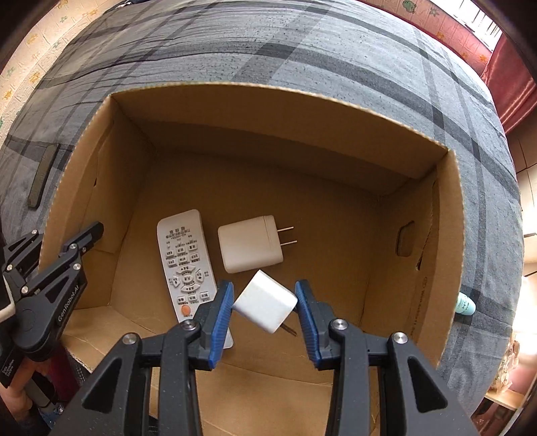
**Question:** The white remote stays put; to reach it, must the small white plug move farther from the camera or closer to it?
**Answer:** Farther.

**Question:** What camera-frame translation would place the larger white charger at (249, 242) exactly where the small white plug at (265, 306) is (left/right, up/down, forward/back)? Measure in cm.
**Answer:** Right: 1.4 centimetres, then down: 3.1 centimetres, then back: 6.7 centimetres.

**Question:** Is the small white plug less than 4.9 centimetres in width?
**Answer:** Yes.

